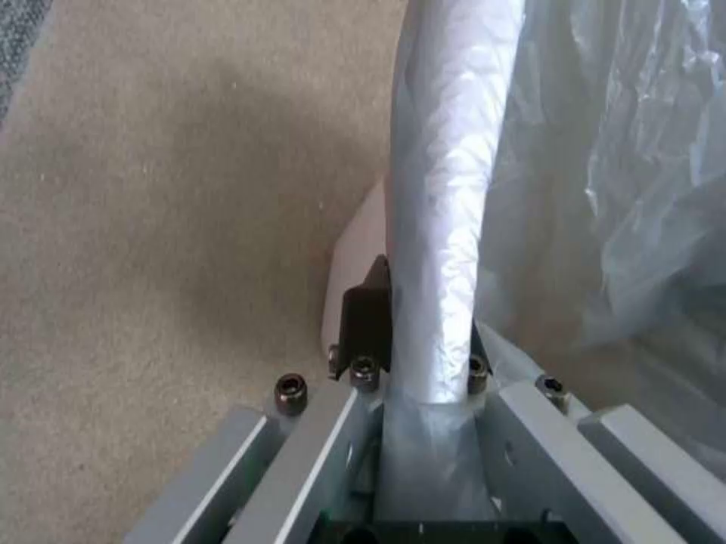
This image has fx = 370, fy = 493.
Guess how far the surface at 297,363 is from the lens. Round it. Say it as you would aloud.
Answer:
twelve inches
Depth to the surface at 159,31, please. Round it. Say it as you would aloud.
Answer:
twelve inches
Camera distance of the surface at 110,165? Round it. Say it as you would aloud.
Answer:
eleven inches
